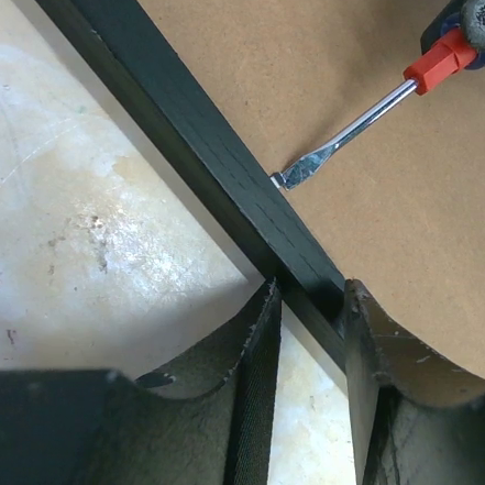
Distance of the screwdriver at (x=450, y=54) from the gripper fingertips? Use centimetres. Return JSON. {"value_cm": 9}
